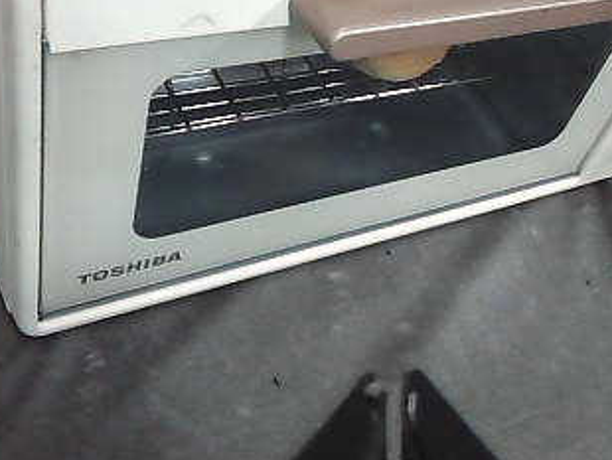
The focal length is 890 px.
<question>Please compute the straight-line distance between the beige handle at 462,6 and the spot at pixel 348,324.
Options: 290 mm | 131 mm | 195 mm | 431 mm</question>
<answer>195 mm</answer>
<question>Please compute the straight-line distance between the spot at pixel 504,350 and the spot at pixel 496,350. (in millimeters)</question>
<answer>5 mm</answer>
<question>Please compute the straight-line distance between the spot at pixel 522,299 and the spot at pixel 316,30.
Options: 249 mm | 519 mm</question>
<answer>249 mm</answer>
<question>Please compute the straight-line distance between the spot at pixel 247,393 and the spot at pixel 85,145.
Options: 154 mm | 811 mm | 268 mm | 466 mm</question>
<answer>154 mm</answer>
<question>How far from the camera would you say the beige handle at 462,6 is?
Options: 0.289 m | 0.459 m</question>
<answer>0.289 m</answer>
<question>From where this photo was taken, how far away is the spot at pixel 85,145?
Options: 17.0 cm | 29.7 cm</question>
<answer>29.7 cm</answer>
